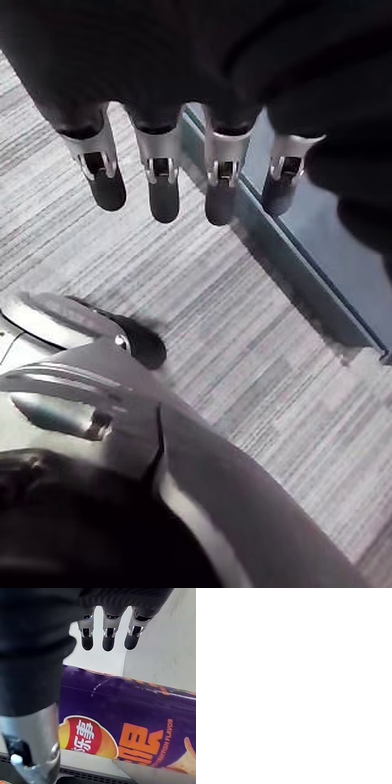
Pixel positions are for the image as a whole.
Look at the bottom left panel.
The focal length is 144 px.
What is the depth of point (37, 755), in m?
0.070
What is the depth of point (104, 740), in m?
0.109
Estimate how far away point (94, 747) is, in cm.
11.0
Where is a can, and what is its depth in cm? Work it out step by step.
Pixel: (151, 722)
Opposite edges: (144, 765), (160, 685)
Size in pixels = √((160 - 144)² + (765 - 685)²) = 82 px
Real size ≈ 6.4 cm
Depth = focal length · real size / size in pixels = 144 · 6.4 / 82 = 11.2 cm
